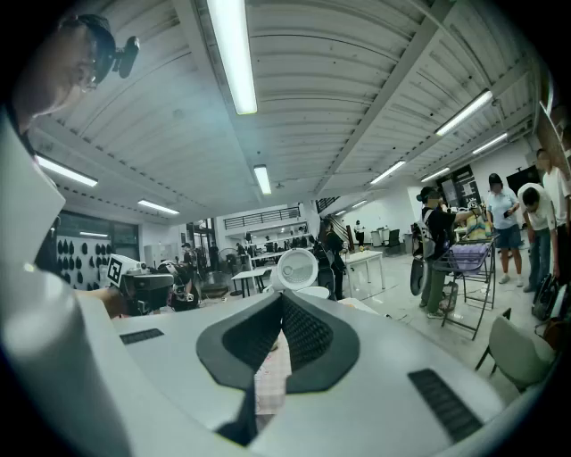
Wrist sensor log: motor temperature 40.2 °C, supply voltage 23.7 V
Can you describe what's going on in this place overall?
This is a wide, fisheye view of a large indoor workspace with a white ceiling and long strip lights. A dark gripper is in the foreground over a pale surface, and a person wearing a head-mounted device is close by on the left. Several people stand on the right near a rack and a chair, with tables further back.

Estimate the camera's range to the point at (370, 294). I need it in meters. Leave out the unit.
2.21

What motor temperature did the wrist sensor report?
The wrist sensor reported a motor temperature of 40.2 °C.

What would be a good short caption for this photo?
Gripper's-eye view of a busy workshop

i need the depth for the point at pixel (296, 269)
I need it in meters. Leave out the unit.
0.84

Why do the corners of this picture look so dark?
Dark vignetting from a fisheye-style lens

Of the two, the point at (209, 129) and the point at (359, 151), which one is farther back?
point at (359, 151)

